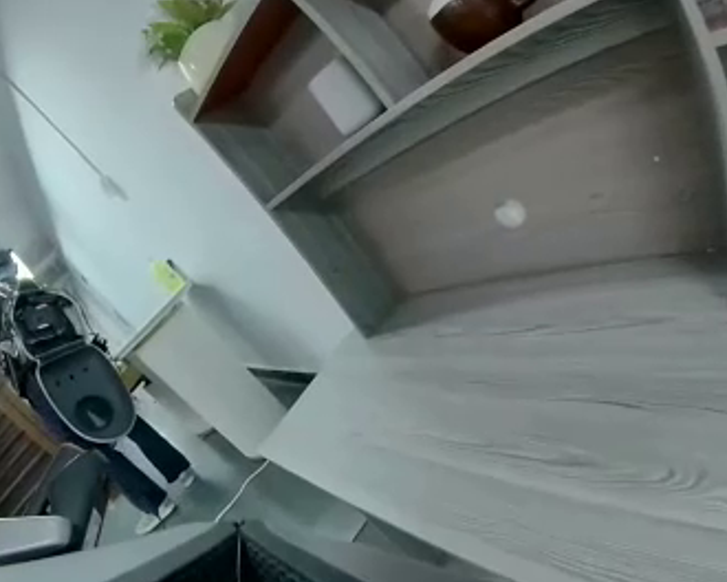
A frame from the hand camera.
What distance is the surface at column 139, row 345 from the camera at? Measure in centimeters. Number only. 102.5
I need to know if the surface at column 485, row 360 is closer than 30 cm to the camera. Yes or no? no
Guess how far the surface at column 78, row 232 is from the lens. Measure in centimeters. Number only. 209.1
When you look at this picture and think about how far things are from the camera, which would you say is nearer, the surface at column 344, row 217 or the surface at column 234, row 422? surface at column 344, row 217
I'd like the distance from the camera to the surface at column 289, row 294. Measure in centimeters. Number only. 115.0
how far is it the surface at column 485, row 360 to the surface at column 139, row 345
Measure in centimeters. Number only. 112.9
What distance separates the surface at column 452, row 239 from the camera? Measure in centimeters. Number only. 64.1
